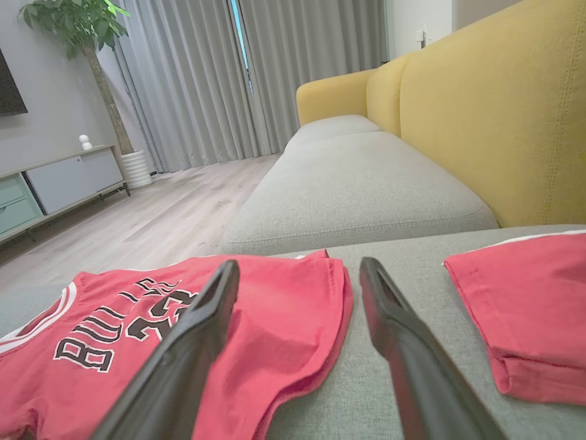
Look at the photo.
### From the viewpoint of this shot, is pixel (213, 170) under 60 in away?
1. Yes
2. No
2

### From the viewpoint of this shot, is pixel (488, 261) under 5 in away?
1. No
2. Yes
1

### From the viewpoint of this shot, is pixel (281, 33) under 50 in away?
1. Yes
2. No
2

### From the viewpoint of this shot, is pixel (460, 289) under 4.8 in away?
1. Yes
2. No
2

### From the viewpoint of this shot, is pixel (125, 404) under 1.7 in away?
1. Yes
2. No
2

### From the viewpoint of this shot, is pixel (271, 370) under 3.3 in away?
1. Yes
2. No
2

